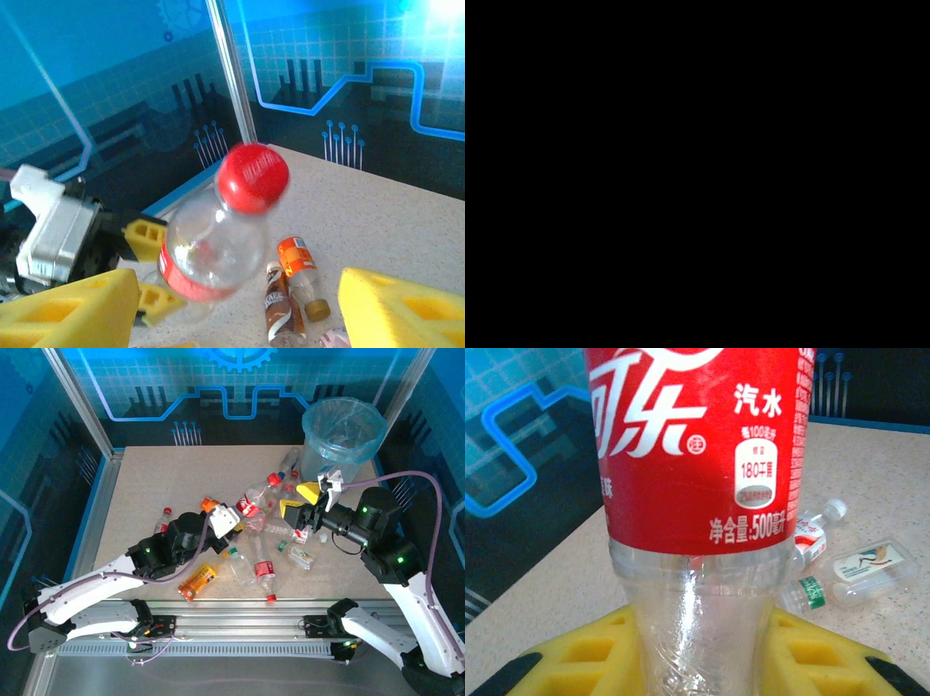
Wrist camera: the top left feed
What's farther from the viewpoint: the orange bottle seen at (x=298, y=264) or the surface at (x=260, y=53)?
Of the pair the orange bottle seen at (x=298, y=264) and the surface at (x=260, y=53), the one farther out is the surface at (x=260, y=53).
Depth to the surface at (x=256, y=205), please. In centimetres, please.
The camera depth at the surface at (x=256, y=205) is 12.0 centimetres.
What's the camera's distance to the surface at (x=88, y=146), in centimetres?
The distance between the lens and the surface at (x=88, y=146) is 73.7 centimetres.
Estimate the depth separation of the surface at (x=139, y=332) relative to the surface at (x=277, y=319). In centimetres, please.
The front-to-back separation from the surface at (x=277, y=319) back to the surface at (x=139, y=332) is 10.7 centimetres.
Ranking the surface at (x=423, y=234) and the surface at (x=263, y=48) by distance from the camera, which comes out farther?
Comparing how far the surface at (x=423, y=234) and the surface at (x=263, y=48) are from the camera, the farther is the surface at (x=263, y=48).
